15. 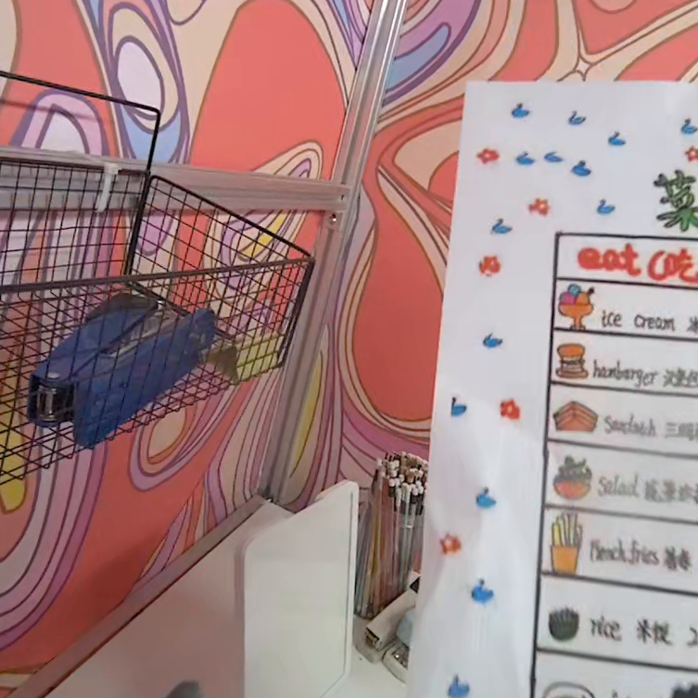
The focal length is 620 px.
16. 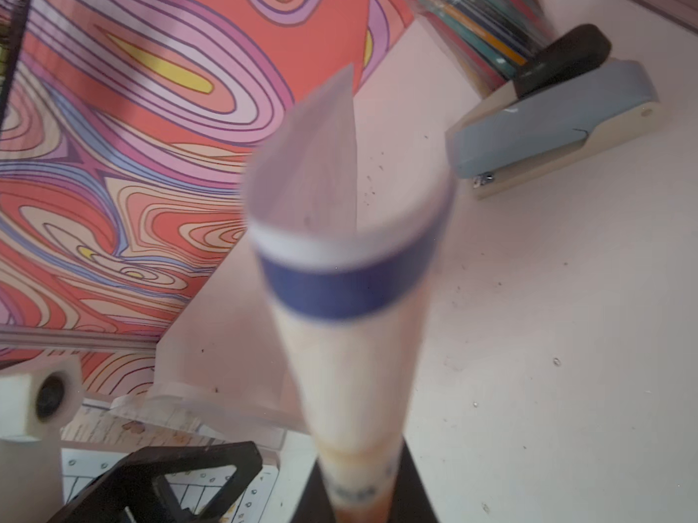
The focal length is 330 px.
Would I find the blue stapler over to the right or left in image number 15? left
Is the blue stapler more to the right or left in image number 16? right
